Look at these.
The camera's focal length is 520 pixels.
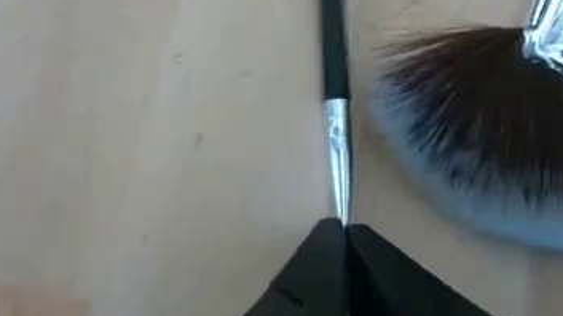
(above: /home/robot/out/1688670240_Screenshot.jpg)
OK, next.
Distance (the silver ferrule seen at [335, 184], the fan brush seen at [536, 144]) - 4 cm
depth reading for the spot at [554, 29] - 11 cm
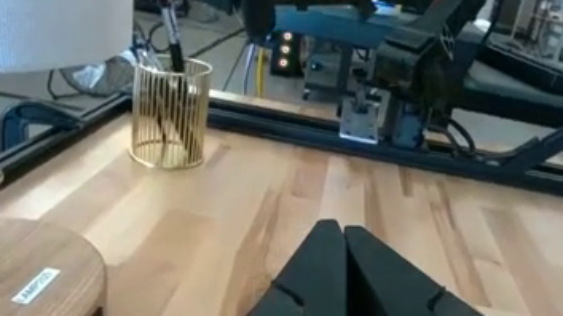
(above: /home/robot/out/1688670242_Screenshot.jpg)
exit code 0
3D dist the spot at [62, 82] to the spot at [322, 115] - 298 cm
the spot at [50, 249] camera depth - 32 cm
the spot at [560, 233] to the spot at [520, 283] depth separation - 10 cm
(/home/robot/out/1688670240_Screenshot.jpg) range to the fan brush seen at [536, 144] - 10 cm
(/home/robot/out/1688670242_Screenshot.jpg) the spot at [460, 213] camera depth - 55 cm
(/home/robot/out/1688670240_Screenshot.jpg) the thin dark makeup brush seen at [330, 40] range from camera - 10 cm
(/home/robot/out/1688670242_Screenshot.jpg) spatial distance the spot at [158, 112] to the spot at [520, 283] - 38 cm
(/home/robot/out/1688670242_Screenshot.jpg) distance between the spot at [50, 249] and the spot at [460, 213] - 40 cm
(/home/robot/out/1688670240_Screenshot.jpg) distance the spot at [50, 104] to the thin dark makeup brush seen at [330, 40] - 6 cm
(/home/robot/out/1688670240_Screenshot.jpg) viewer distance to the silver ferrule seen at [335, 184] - 10 cm
